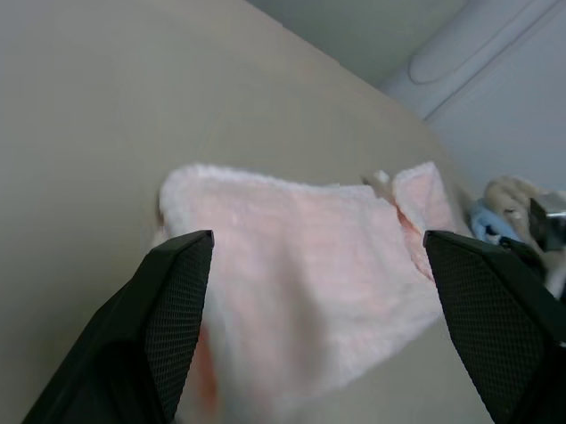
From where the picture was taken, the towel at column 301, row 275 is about 17.5 centimetres away.
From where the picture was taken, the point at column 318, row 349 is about 14.6 centimetres away.
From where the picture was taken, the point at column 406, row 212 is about 30.8 centimetres away.
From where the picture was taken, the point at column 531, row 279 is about 7.0 centimetres away.
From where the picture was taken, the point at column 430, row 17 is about 82.1 centimetres away.
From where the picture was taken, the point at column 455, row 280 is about 8.8 centimetres away.
